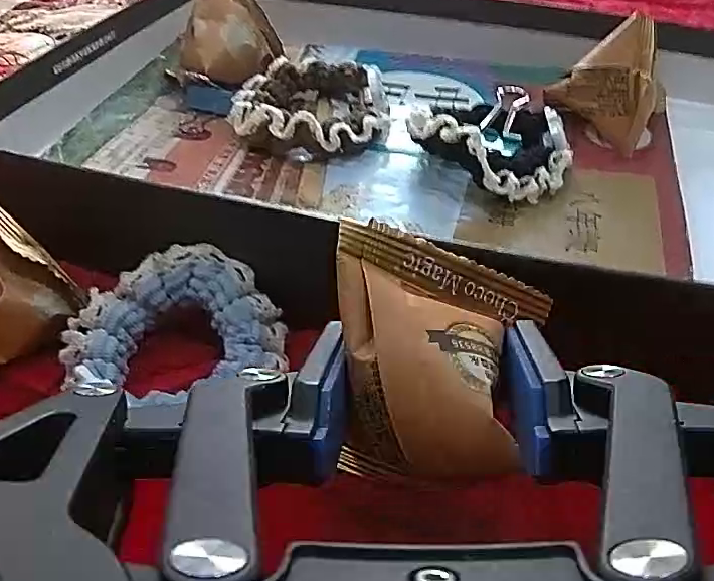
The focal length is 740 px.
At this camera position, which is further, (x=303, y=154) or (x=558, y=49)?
(x=558, y=49)

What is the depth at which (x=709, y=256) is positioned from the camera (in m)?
0.243

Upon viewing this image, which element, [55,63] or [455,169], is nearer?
[455,169]

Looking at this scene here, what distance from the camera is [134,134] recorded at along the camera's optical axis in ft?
1.041

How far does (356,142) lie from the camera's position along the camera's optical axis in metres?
0.296

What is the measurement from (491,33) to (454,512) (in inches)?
10.55

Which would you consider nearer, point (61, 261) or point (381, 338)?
point (381, 338)

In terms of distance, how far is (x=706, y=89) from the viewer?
335mm

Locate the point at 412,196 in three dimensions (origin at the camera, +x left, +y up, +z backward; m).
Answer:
(-0.021, 0.035, -0.277)

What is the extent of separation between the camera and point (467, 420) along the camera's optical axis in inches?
4.86

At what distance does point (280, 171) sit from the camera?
0.960 feet

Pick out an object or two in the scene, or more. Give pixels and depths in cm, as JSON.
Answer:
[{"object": "binder clip", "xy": [506, 109], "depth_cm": 30.5}, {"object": "brown packet", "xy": [427, 360], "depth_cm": 12.6}, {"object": "blue scrunchie", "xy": [181, 310], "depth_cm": 21.9}]

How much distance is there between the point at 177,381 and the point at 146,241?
5.0cm

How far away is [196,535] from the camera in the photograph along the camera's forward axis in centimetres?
6.5

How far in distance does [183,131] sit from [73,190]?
97mm

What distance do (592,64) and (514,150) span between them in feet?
0.188

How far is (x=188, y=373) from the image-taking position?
0.691 ft

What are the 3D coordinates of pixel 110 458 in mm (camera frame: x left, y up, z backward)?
(29, -20, -83)
